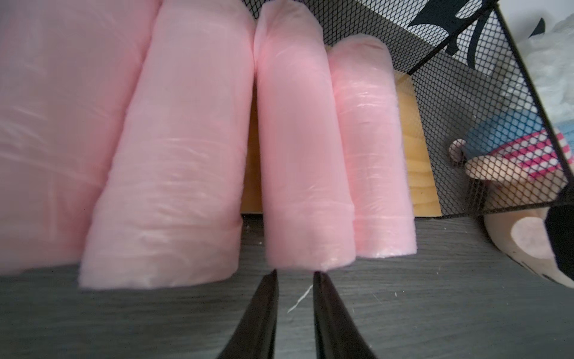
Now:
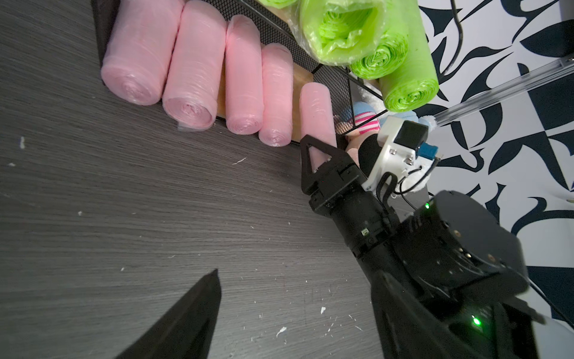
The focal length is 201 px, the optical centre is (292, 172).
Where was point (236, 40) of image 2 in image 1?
[277, 56]
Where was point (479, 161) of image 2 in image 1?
out of view
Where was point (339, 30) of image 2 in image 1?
out of view
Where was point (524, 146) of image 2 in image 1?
out of view
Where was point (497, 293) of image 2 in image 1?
moved
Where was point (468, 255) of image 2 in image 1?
moved
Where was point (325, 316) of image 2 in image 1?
out of view
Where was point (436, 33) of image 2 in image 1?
out of view
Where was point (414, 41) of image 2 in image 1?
out of view
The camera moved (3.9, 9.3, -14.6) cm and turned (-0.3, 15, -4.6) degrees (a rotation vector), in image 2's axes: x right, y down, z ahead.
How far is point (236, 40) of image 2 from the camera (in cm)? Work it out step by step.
Same point in image 1: (277, 56)
Lens distortion: small, but non-square pixels can throw off triangulation
Depth ≈ 25.4 cm
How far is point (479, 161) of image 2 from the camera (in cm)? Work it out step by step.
Same point in image 1: out of view, so can't triangulate
Depth ≈ 64.5 cm
